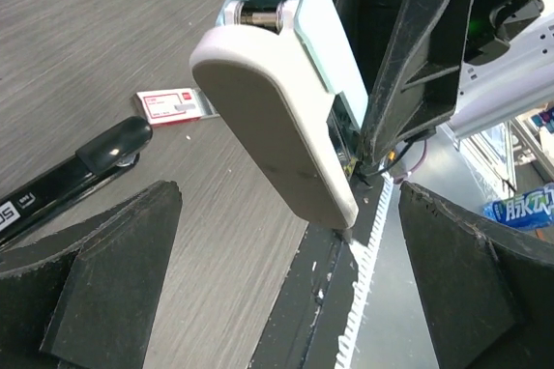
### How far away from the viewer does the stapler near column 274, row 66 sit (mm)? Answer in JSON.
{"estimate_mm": 87}

